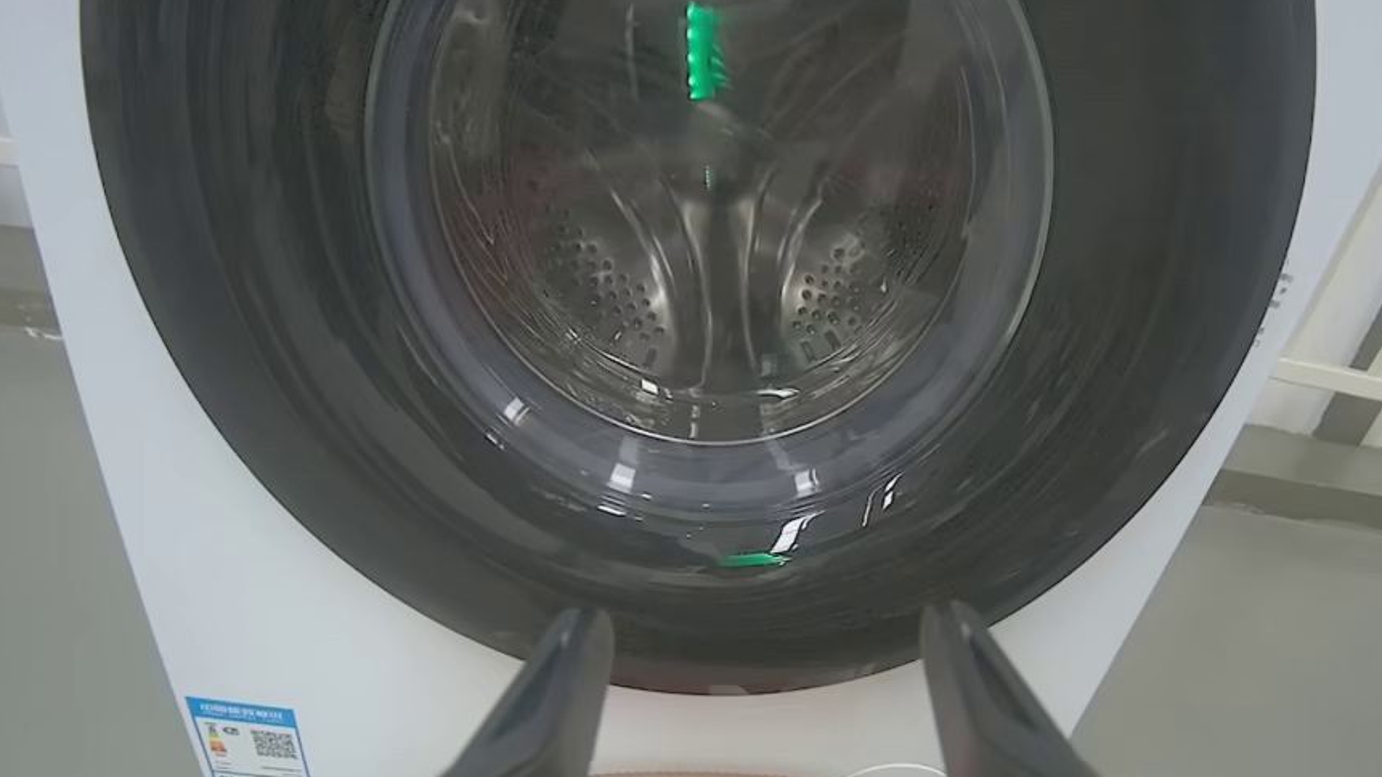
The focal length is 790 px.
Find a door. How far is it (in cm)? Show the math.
Location: (1151, 339)
Edge pixels: (153, 317), (1262, 317)
Apparent span = 1262 - 153 = 1109 px
True span ≈ 48.9 cm
Depth = focal length * true span / apparent span = 790 * 48.9 / 1109 = 34.8 cm
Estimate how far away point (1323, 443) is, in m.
1.36
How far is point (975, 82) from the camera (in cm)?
32.9
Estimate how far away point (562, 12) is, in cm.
32.6
